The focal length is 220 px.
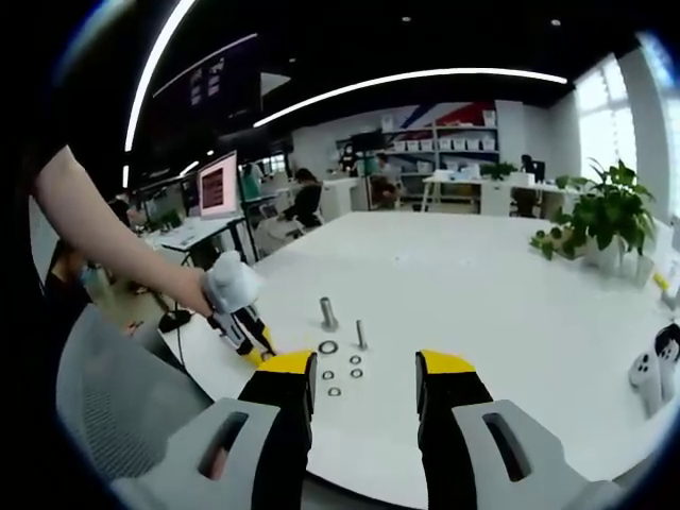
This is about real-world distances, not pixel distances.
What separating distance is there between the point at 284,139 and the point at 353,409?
7.08 m

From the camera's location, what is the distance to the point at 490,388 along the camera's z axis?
0.779 feet

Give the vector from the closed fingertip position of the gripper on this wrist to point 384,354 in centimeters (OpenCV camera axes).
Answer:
(3.1, 11.2, 21.6)

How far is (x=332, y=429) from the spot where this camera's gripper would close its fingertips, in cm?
20.1

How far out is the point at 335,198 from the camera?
3.79m

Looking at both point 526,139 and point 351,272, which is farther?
point 526,139

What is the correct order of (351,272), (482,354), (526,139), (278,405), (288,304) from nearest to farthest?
(278,405) → (482,354) → (288,304) → (351,272) → (526,139)

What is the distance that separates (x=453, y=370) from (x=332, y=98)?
6.88m

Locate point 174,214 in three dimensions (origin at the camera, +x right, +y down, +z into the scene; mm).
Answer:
(-2607, -556, 2351)

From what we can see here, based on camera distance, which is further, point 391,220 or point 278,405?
point 391,220

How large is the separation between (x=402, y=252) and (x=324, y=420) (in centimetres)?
57.2

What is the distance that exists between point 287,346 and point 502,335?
1.299ft

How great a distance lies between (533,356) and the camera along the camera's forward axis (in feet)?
0.85

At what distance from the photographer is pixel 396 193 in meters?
4.77

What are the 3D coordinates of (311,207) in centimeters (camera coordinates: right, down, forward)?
(-54.2, -52.9, 252.8)

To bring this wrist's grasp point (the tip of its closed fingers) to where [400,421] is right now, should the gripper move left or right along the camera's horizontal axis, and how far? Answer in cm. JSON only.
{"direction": "right", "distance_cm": 4.2}

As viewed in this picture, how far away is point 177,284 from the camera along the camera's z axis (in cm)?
23.8

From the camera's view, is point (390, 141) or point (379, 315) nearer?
point (379, 315)

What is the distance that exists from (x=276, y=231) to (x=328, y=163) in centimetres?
418.7

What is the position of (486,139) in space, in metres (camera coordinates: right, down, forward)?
(2.969, -2.651, 4.135)

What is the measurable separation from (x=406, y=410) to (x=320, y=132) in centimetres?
687.4

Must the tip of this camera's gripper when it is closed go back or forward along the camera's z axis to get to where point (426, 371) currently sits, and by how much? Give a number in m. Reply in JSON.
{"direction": "back", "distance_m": 0.044}

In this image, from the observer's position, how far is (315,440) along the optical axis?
8.12 inches

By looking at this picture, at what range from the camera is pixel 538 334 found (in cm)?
29.8

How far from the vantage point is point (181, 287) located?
0.24 metres

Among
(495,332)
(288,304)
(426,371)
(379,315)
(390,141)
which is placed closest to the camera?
(426,371)

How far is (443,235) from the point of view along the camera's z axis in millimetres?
827
